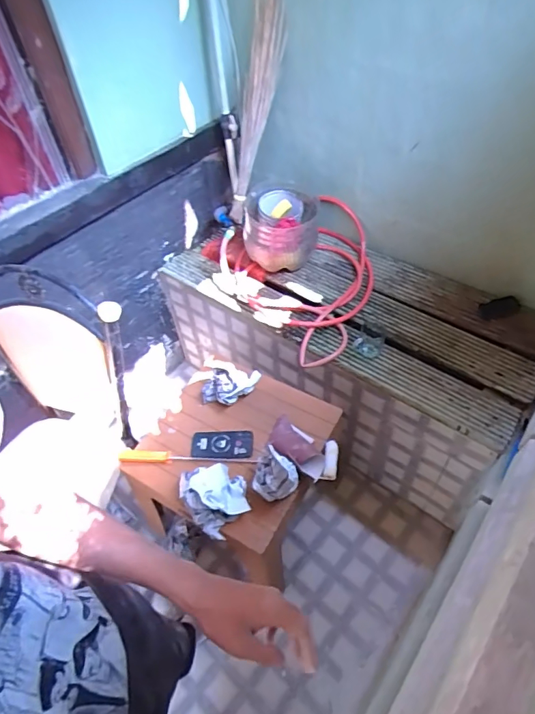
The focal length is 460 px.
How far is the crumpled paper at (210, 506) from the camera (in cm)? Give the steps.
Edges: (218, 463), (218, 540)
True size across the line of sight: about 18.7 cm
Size in pixels = 540 - 463 = 77 px
Distance = focal length * true size / size in pixels = 460 * 18.7 / 77 = 111.7 cm
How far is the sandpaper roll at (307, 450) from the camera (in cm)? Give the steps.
Edges: (269, 436), (337, 467)
True size across the line of sight: about 19.8 cm
Size in pixels = sqrt((337 - 269)^2 + (467 - 436)^2) = 75 px
Distance = focal length * true size / size in pixels = 460 * 19.8 / 75 = 121.4 cm
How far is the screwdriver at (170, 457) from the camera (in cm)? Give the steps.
Edges: (118, 458), (257, 460)
True size across the line of sight: about 36.8 cm
Size in pixels = sqrt((257 - 118)^2 + (460 - 458)^2) = 139 px
Distance = focal length * true size / size in pixels = 460 * 36.8 / 139 = 121.8 cm
